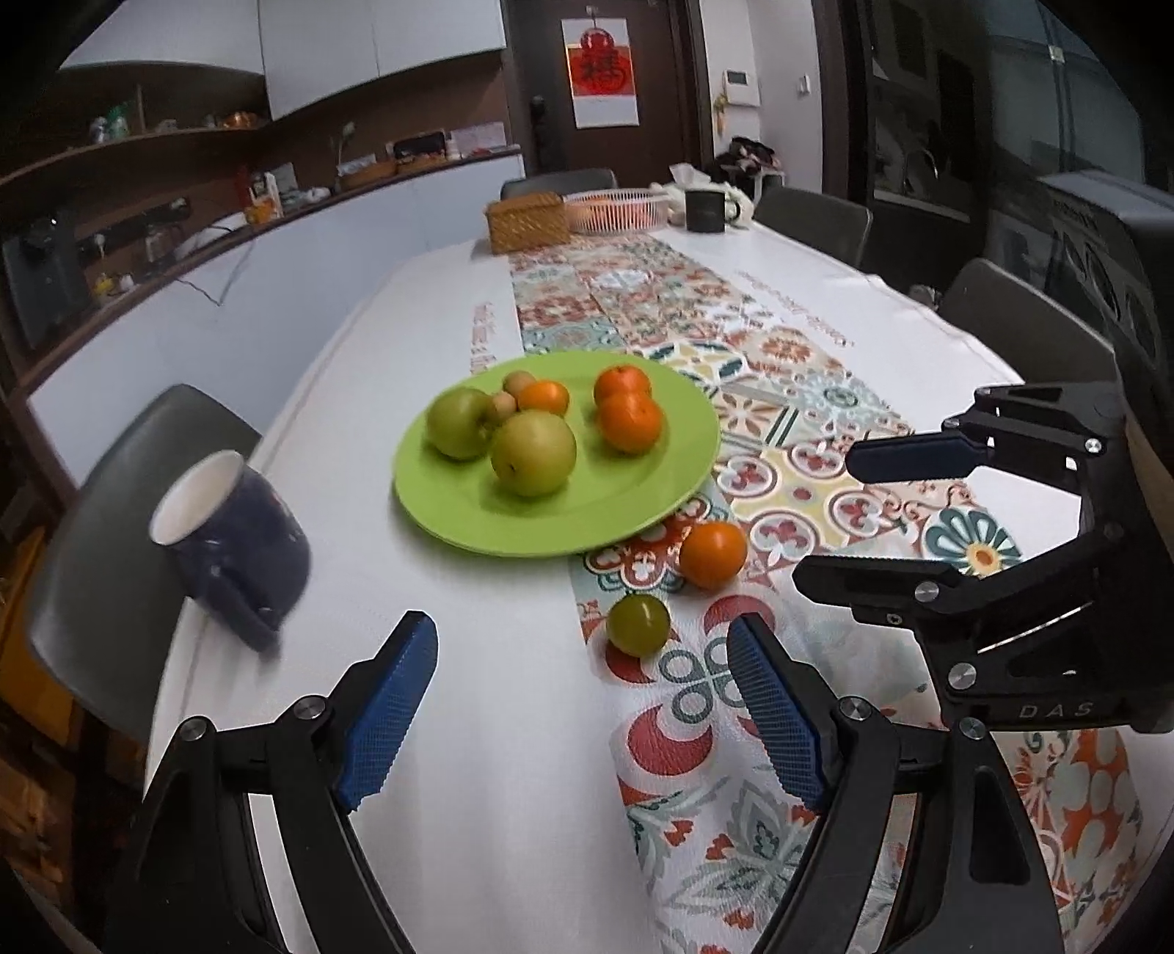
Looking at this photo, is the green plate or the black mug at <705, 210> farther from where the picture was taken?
black mug
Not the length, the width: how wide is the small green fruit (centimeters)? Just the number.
3.0
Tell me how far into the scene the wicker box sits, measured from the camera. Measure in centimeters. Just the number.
75.7
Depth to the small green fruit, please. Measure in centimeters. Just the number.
18.4
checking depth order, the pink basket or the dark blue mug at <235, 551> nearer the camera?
dark blue mug
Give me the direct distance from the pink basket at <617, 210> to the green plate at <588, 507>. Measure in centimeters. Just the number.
81.4
